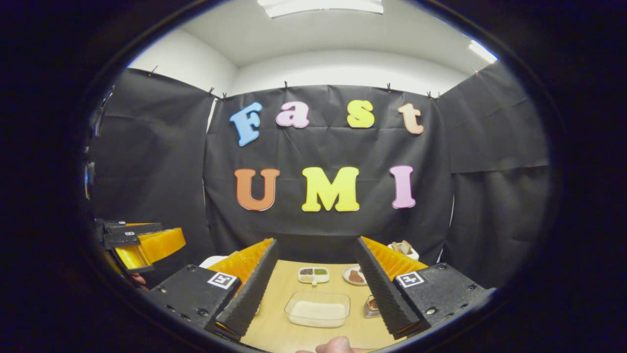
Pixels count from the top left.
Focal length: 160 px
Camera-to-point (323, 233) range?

36.7 inches

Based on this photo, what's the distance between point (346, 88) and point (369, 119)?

14.6 inches

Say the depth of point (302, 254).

36.2 inches

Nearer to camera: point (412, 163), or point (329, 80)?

point (412, 163)

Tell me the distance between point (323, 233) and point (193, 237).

35.0 inches

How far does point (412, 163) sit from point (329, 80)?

43.8 inches

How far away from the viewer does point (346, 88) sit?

41.0 inches

